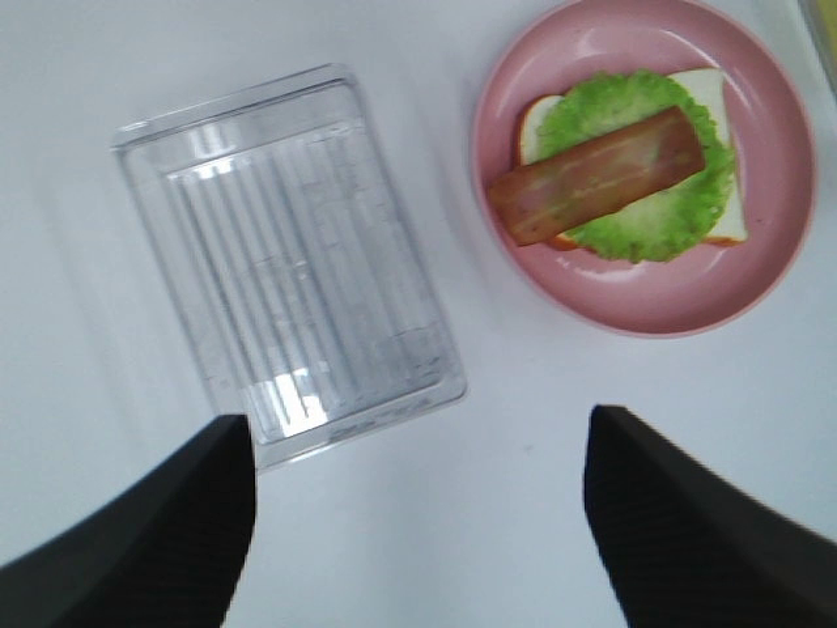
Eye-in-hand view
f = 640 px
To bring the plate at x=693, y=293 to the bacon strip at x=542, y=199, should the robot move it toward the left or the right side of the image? left
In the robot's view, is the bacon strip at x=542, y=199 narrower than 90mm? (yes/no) yes
